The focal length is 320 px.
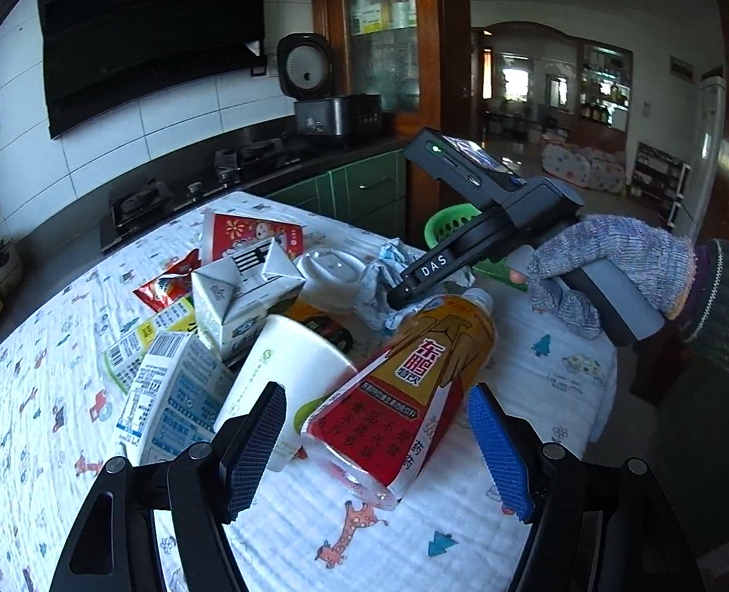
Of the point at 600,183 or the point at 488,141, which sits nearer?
the point at 600,183

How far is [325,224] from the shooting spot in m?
0.477

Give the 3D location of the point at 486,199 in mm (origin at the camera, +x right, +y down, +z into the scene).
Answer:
(76, -61, 181)

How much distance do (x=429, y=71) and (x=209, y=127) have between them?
34.53 inches

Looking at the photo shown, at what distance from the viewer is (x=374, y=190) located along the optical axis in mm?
1119

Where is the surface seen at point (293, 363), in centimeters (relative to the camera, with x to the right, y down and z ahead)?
(-4.0, 3.8, 17.2)

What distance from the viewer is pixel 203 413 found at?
0.183 meters

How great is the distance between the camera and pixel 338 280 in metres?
0.300

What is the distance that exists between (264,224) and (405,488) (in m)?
0.298

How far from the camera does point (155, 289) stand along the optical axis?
0.303m

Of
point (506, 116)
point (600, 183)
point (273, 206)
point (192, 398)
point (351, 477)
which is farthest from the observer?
point (506, 116)

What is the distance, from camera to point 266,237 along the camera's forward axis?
0.328 m

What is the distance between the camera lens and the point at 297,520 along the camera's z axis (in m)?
0.157

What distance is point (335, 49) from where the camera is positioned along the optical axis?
1.122 metres

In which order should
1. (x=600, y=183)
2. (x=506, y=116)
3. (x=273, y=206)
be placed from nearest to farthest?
(x=273, y=206) → (x=600, y=183) → (x=506, y=116)

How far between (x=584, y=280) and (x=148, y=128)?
1.318m

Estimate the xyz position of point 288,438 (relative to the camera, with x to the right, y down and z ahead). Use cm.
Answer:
(-4.4, 8.1, 16.4)

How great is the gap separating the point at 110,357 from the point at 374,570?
10.09 inches

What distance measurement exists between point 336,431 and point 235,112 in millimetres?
1358

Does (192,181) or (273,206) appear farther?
(192,181)

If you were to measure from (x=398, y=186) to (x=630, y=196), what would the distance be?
362.5cm

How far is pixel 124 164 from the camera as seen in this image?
0.836m
